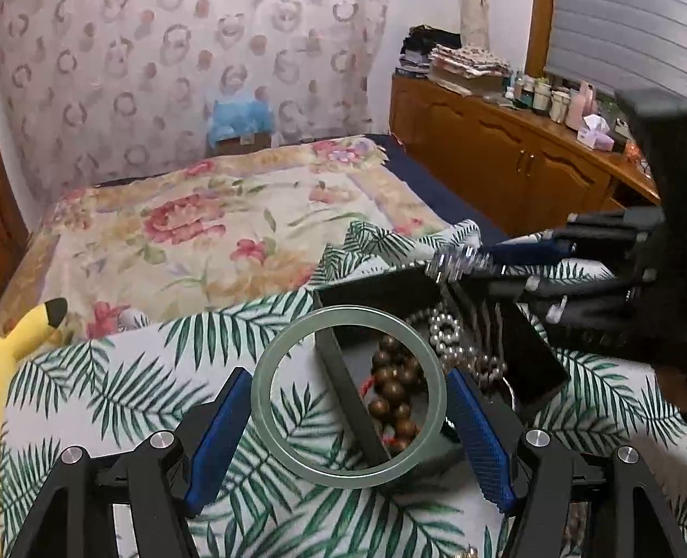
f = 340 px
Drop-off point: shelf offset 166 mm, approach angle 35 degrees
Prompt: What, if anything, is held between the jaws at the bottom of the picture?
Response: A pale green ring-shaped bangle.

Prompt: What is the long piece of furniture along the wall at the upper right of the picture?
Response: It is a brown wooden cabinet.

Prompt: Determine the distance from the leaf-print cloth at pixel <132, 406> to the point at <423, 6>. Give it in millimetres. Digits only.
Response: 2381

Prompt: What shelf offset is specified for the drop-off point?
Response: 166 mm.

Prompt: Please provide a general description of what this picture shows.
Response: The picture shows a bedroom in which a gripper holds a pale green ring above a leaf-print cloth, with an open box of beads and a bed behind it.

